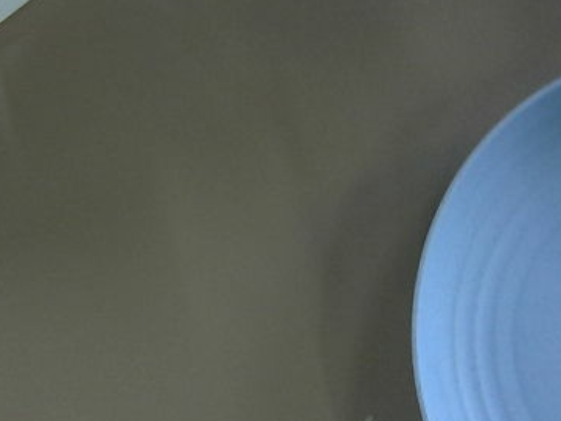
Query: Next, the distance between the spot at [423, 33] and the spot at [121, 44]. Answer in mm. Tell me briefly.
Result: About 130 millimeters.
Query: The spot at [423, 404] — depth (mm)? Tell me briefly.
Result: Estimated at 252 millimeters.
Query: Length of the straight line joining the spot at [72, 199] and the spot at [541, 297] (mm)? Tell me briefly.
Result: Somewhere around 194 millimeters.
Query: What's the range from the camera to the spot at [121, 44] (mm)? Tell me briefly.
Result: It's roughly 313 millimeters from the lens.
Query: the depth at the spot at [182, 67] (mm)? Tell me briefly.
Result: 311 millimeters, roughly.
